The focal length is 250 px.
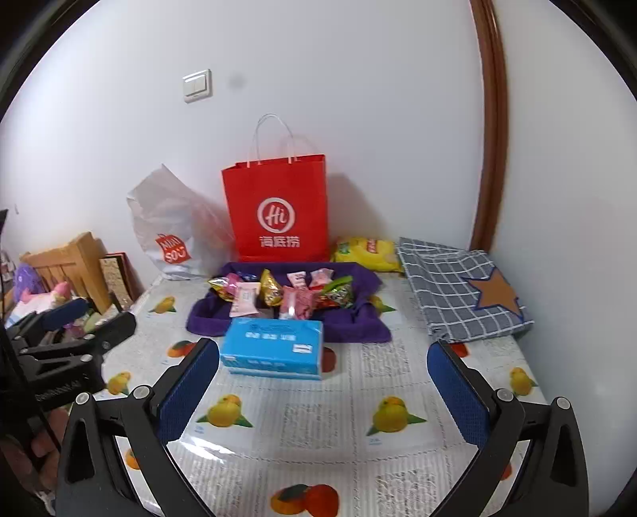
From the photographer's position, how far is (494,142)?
0.476 meters

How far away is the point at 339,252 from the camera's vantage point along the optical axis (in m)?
0.603

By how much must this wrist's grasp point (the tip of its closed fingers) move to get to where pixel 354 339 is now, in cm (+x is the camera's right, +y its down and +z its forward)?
(5.2, 8.6, 29.2)

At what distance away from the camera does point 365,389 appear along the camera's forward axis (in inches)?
13.45

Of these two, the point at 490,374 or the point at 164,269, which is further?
the point at 164,269

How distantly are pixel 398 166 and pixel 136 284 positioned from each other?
1072mm

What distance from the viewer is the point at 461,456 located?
220mm

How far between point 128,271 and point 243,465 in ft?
3.010

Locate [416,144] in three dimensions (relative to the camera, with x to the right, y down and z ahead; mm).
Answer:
(239, -327, 541)

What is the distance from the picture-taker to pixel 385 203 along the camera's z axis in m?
0.633

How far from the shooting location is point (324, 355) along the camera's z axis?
1.316 feet

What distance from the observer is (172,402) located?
6.4 cm

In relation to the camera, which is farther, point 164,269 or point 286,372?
point 164,269

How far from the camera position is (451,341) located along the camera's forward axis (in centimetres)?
38.0

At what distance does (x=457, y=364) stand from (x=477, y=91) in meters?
0.732

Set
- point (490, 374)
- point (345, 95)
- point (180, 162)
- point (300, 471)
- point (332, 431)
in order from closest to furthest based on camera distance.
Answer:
point (300, 471)
point (332, 431)
point (490, 374)
point (345, 95)
point (180, 162)

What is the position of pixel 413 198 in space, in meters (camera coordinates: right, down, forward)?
(0.244, -0.198, 0.622)

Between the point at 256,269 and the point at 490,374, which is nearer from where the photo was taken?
the point at 490,374

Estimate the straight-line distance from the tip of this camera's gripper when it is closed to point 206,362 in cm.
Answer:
6.4

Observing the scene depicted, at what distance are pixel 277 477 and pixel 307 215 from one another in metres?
0.490

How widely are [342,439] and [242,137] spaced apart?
677mm

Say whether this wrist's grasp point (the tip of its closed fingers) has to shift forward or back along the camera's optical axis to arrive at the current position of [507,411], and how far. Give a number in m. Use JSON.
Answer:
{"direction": "back", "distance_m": 0.076}

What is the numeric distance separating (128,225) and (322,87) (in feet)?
2.597

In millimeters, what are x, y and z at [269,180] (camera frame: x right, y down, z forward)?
(-117, -191, 488)

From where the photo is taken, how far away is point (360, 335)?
41.7 cm

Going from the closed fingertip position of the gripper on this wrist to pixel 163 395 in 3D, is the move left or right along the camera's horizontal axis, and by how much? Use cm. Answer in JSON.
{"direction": "left", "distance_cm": 5.7}

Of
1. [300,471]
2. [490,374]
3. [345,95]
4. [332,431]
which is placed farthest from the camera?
[345,95]
